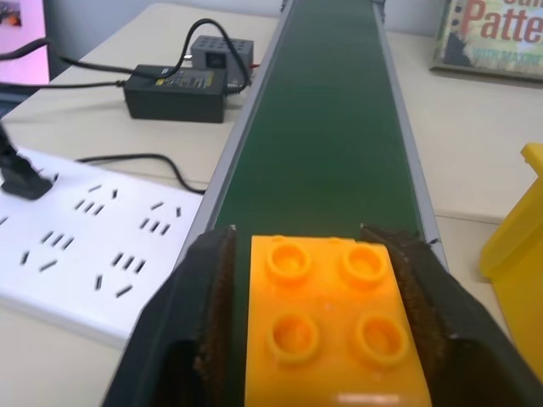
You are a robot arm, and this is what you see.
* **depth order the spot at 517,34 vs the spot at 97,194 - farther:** the spot at 517,34
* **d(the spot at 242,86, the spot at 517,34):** 33.4 cm
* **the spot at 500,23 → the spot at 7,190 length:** 51.1 cm
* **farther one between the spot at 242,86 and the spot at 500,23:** the spot at 500,23
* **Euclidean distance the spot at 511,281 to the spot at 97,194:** 24.6 cm
